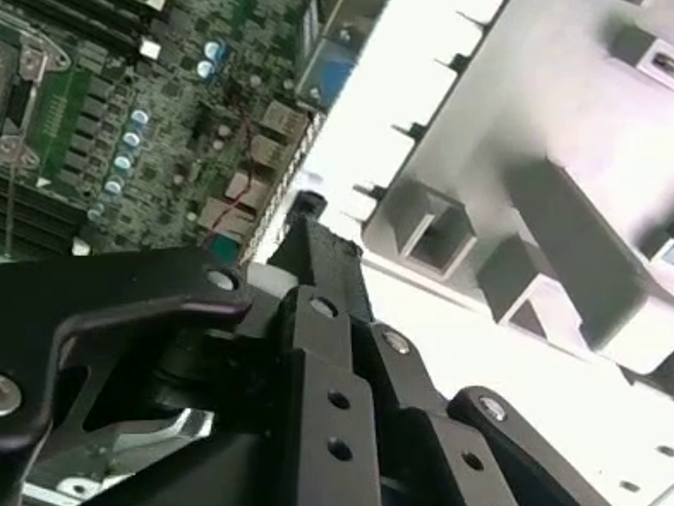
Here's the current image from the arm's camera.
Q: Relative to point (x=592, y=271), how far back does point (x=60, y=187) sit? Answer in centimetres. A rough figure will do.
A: 6 cm
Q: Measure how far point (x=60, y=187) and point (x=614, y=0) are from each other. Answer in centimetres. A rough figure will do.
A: 29 cm
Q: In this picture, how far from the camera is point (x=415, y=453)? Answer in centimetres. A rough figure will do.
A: 10 cm
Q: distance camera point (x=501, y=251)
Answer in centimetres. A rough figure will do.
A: 39 cm
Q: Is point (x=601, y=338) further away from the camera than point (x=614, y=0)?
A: No
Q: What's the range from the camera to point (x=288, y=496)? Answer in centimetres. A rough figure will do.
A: 7 cm
